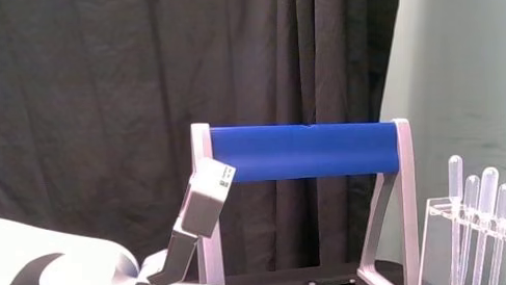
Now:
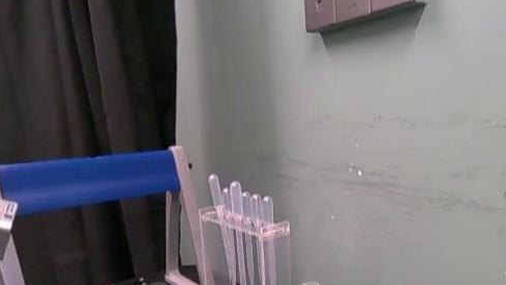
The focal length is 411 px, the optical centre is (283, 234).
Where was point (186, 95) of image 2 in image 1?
[396, 68]
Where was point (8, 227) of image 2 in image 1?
[223, 198]
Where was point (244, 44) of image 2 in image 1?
[486, 0]
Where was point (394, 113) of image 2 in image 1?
out of view
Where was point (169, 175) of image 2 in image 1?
[388, 153]
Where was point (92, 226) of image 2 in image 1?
[285, 202]
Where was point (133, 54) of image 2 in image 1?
[355, 15]
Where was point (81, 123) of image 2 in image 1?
[289, 93]
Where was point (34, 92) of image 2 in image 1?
[249, 62]
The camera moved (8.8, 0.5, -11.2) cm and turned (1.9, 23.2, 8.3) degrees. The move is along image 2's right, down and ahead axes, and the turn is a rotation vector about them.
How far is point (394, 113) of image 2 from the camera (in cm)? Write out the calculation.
In image 1: out of view, so can't triangulate
Depth by eye ≈ 77.6 cm
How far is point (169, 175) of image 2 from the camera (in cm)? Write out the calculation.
In image 1: (388, 153)
Lens distortion: small
Corrected for the turn = (388, 153) rotated by (-1.9, -23.2, -8.3) degrees = (208, 166)
Shift in x = 208 − 169 = 39 px
Pixels from centre = 208 − 283 = -75 px
Depth = (focal length × move right − pixels from centre × move ahead) ÷ shift = (411 × 8.8 − (-75) × (-11.2)) ÷ 39 = (3616.8 − 840) ÷ 39 = 2776.8 ÷ 39 = 71.2 cm
